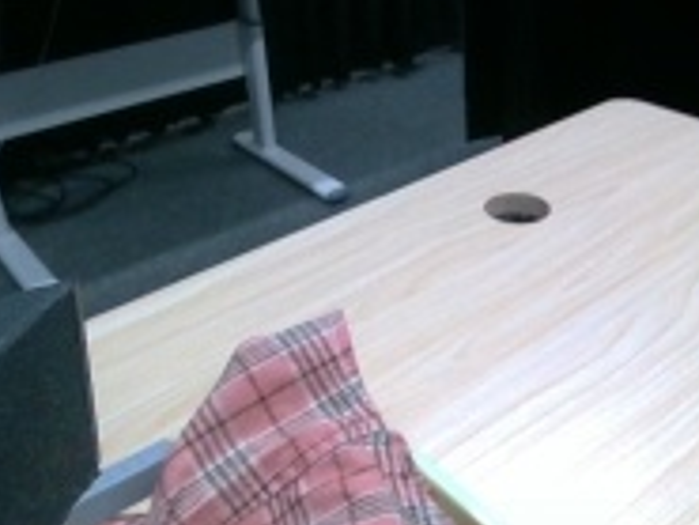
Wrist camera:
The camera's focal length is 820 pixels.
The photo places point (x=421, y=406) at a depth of 43.9 centimetres.
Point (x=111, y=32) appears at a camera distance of 219.7 centimetres.
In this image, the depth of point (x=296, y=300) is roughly 53.1 centimetres.
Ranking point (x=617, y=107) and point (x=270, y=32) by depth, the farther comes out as point (x=270, y=32).
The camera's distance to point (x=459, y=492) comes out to 27.9 centimetres.
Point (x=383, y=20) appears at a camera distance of 286.3 centimetres.
